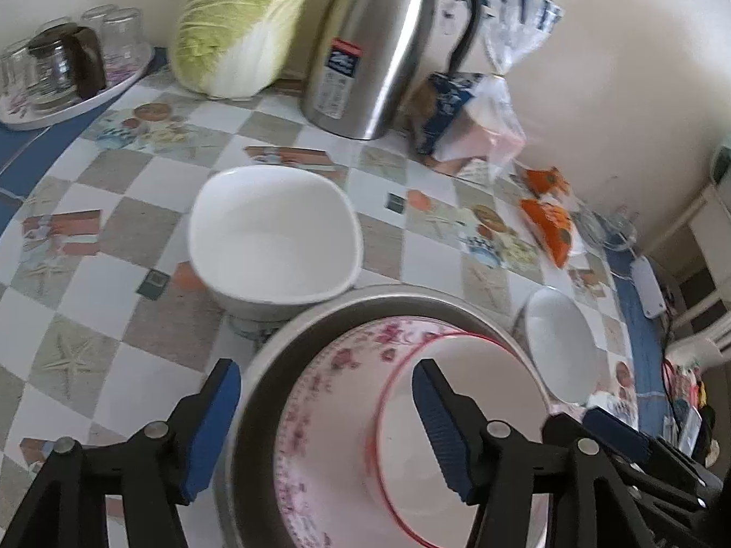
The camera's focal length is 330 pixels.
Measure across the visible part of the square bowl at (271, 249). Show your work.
Physical span ≈ 11.2 cm
Edges: (187, 243), (363, 243)
Span in the image = 363 - 187 = 176 px
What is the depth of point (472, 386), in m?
0.172
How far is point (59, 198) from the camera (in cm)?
23.9
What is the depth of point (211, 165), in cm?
30.2
